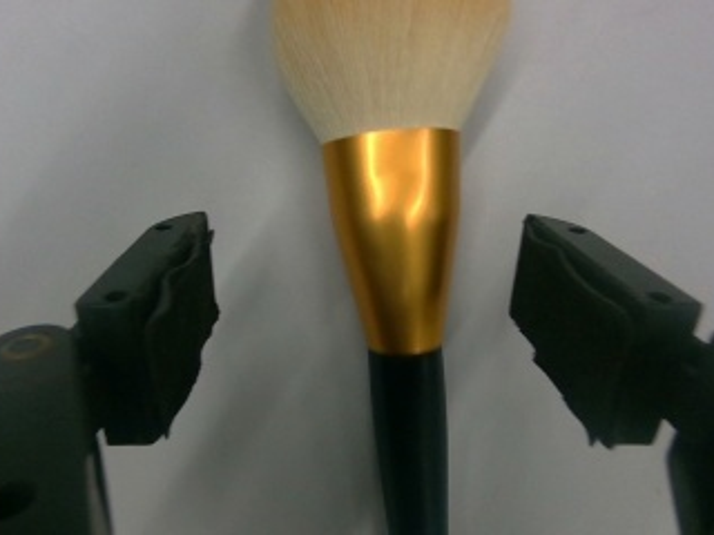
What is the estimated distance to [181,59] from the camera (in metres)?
0.114

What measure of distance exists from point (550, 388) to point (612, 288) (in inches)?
2.24

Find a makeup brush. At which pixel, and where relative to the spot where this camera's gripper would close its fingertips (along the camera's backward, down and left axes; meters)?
(402, 335), offset (0.004, 0.019, -0.010)

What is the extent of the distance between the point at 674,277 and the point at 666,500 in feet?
0.193

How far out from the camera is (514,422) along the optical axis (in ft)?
0.411

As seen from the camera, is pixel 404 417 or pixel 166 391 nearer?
pixel 166 391

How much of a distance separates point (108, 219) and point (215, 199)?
0.026 meters

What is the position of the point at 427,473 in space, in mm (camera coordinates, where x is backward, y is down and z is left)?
(-106, 45, -15)

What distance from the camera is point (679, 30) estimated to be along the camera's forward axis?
126 mm

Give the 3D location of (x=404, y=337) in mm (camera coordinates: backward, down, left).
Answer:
(-104, 15, -10)

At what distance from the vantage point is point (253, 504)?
119 mm

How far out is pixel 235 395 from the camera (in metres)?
0.118

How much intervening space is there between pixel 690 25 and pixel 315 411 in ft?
0.445

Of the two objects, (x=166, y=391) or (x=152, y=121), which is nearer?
(x=166, y=391)

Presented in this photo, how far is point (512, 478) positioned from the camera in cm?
12.6

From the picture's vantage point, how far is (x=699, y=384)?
0.225 feet

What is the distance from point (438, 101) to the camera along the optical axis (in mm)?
98

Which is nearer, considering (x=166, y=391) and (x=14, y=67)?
(x=166, y=391)
